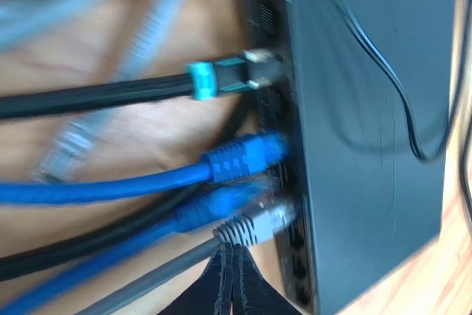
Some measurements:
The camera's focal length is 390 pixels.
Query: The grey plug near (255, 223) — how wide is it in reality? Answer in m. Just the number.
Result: 0.014
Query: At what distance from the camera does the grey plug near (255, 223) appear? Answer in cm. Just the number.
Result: 15.2
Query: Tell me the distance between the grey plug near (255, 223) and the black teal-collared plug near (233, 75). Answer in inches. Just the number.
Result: 2.2
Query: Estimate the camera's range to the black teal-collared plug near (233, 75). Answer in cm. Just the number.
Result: 13.9
